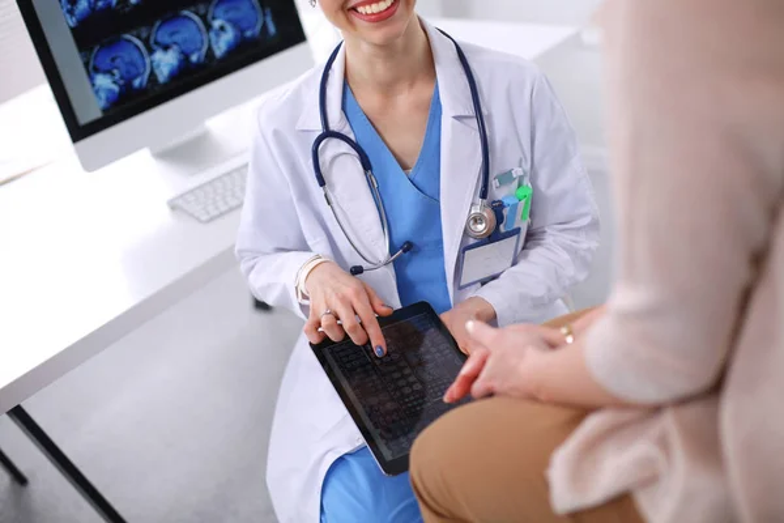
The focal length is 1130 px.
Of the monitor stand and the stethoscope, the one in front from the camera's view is the stethoscope.
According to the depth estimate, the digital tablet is 138 centimeters from the camera.
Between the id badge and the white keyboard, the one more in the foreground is the id badge.
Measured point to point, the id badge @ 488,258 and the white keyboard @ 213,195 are 48 centimeters apart.
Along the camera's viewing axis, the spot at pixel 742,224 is 95 centimeters out.
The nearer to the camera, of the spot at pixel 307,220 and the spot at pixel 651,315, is the spot at pixel 651,315.
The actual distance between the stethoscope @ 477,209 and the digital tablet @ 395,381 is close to 26 centimeters.
